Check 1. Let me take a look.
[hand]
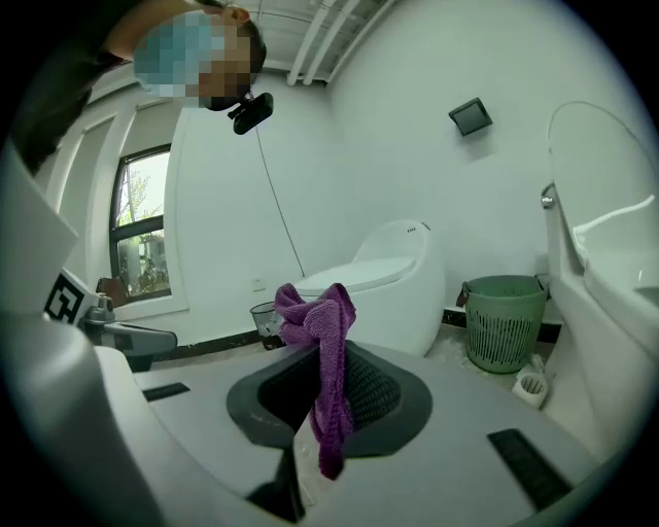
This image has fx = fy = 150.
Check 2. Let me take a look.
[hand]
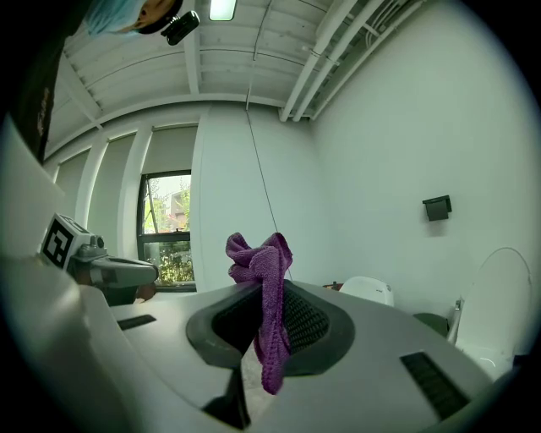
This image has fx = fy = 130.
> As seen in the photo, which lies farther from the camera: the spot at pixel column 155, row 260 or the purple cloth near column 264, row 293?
the spot at pixel column 155, row 260
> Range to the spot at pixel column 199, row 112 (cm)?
120.9 centimetres
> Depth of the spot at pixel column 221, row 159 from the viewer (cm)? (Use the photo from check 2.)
122.0 centimetres
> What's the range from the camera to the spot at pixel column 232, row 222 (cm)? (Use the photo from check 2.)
116.5 centimetres
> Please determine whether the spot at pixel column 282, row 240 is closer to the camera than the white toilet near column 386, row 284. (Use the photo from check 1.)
no
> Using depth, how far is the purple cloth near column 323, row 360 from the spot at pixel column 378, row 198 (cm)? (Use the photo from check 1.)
122.5 centimetres
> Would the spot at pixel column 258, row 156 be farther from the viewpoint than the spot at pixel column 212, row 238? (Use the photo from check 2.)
yes
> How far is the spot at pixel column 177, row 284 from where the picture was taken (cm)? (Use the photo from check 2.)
119.8 centimetres
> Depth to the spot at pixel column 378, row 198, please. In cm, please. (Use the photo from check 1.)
111.1 centimetres
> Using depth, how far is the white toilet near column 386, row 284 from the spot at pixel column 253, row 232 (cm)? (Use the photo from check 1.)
96.8 centimetres
